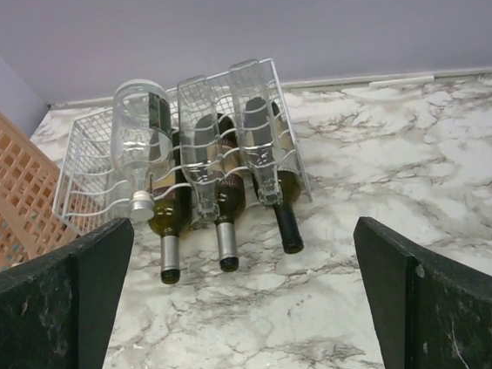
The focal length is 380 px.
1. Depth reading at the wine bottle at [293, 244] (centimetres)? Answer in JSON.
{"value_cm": 52.9}
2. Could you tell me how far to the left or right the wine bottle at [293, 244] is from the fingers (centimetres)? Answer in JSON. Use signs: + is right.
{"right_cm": 5.4}
